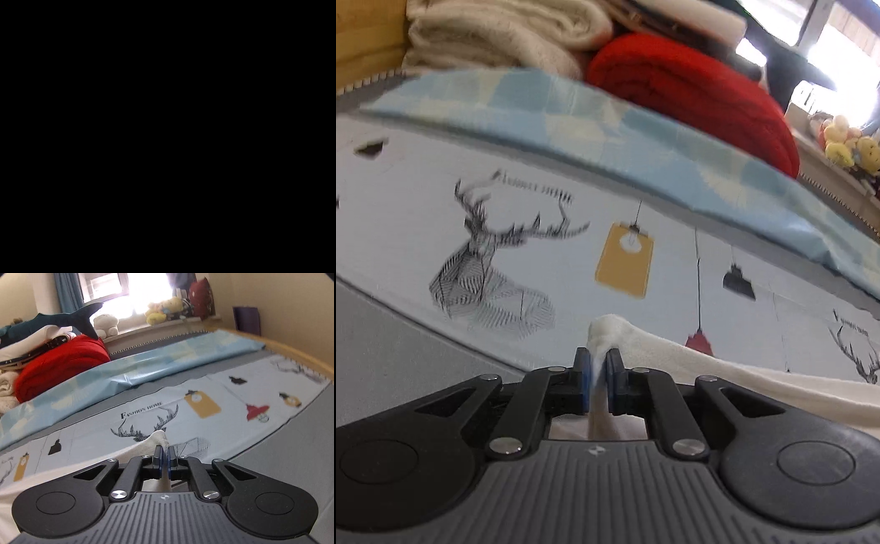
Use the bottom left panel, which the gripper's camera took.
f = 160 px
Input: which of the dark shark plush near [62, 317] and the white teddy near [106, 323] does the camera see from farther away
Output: white teddy
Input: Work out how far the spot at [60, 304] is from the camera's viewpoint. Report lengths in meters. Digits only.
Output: 1.110
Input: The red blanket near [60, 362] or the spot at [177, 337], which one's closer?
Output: red blanket near [60, 362]
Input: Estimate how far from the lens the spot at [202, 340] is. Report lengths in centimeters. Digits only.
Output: 77.9
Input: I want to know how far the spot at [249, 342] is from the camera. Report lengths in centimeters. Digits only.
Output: 66.7
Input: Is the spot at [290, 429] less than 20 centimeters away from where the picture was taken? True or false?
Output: false
